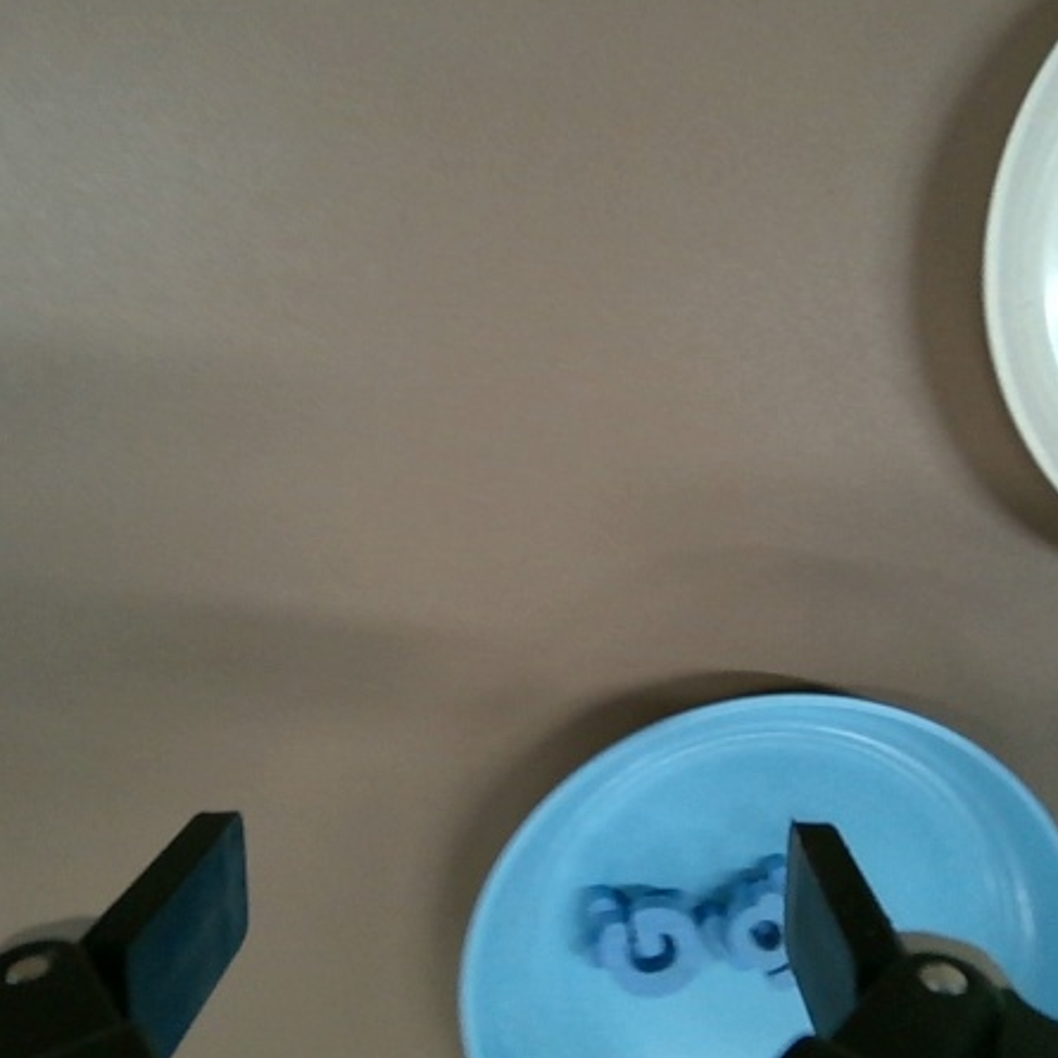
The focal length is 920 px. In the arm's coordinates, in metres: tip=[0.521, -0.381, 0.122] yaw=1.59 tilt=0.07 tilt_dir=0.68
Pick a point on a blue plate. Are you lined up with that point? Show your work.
Blue plate: at (676, 809)
Spot straight below the gripper: (525, 655)
Gap right in the image ≈ 0.047 m
Gap up in the image ≈ -0.051 m
Image right, in the arm's axes = (cos(yaw), sin(yaw)) = (cos(1.59), sin(1.59)) = (-0.019, 1.000)
Image up, in the arm's axes = (-sin(yaw), cos(yaw)) = (-1.000, -0.019)
Move = gap right · image right + gap up · image up = 0.047 · (-0.019, 1.000) + (-0.051) · (-1.000, -0.019) = (0.050, 0.048) m
New position = tip + move = (0.521, -0.381) + (0.050, 0.048) = (0.571, -0.333) m
Distance to move = √(0.050² + 0.048²) = 0.069 m
Lined up (within 0.02 m)? 0.069 ≥ 0.02, so no
